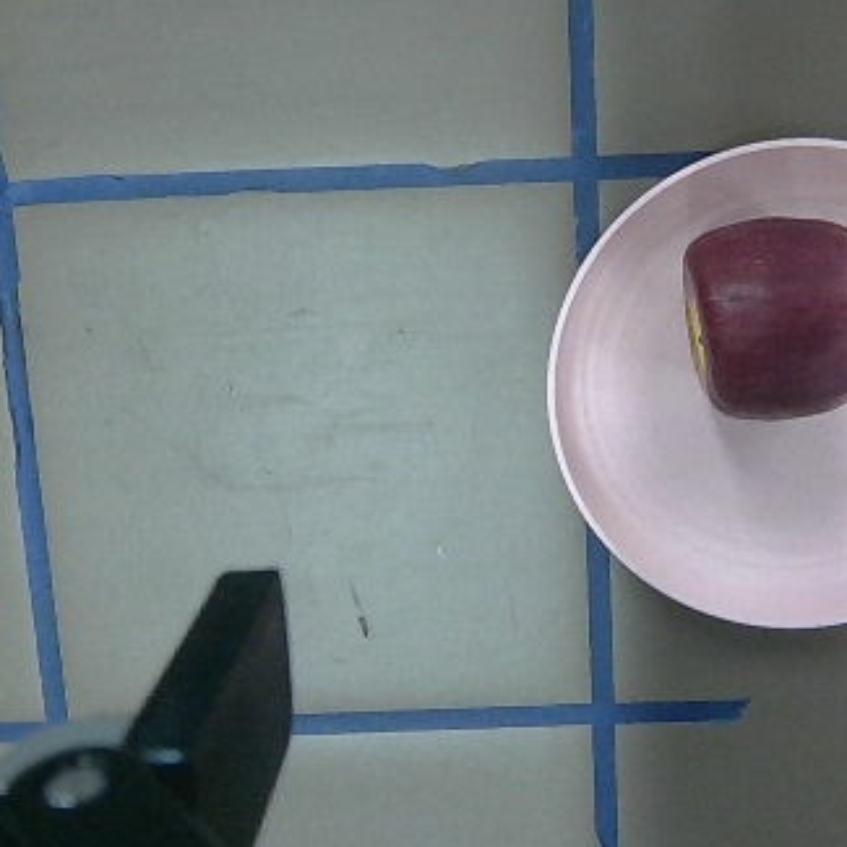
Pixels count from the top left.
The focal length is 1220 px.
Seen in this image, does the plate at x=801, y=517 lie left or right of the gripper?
right
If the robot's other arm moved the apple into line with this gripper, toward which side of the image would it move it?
left
